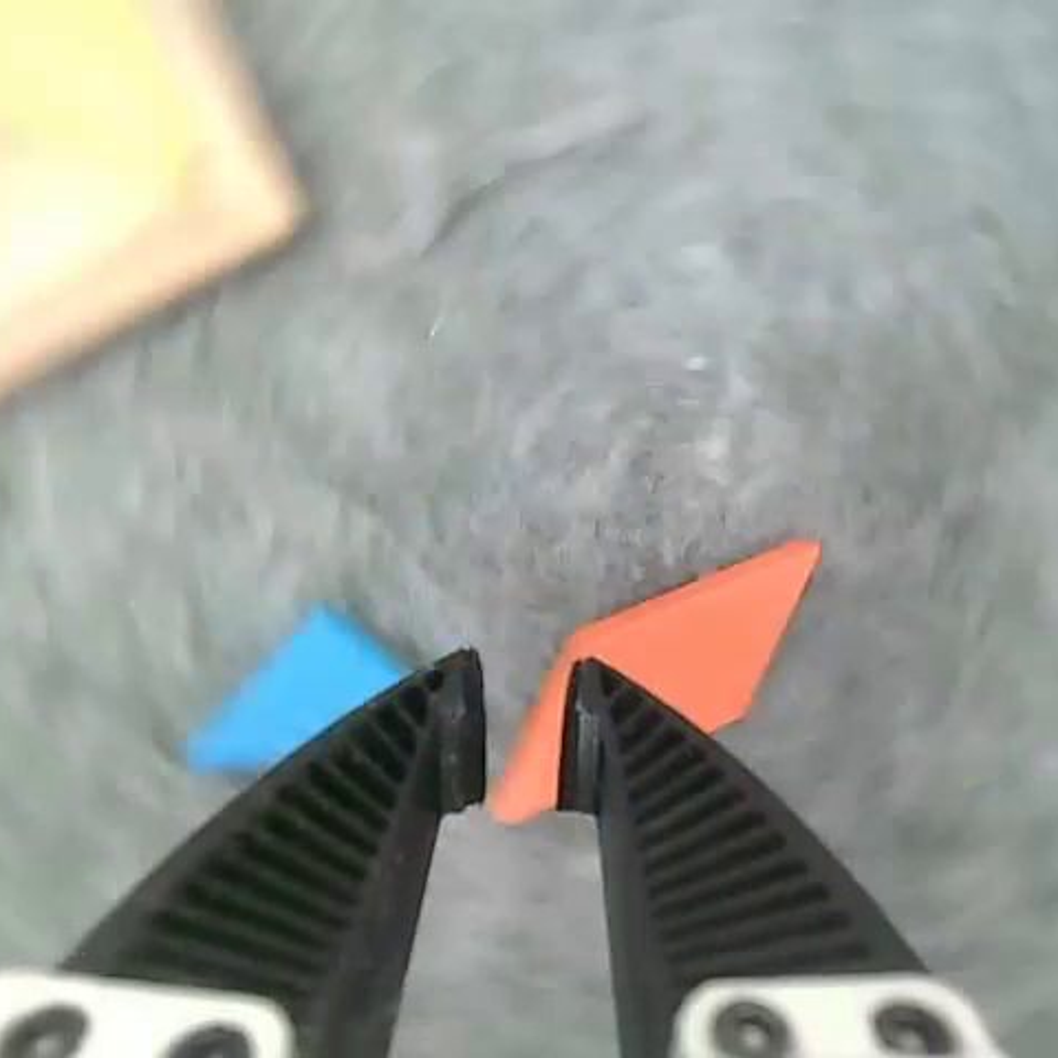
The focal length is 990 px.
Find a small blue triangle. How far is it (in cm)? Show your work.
Pixel: (331, 666)
Edges: (236, 770), (367, 633)
Apparent size = √((367 - 236)² + (770 - 633)²) = 190 px
Physical size ≈ 3.2 cm
Distance from the camera = focal length × physical size / apparent size = 990 × 3.2 / 190 = 16.7 cm
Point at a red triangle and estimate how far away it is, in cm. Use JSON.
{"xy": [695, 644], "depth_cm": 17.7}
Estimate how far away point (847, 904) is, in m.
0.09
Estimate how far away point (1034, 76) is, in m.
0.18
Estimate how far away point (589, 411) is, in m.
0.17
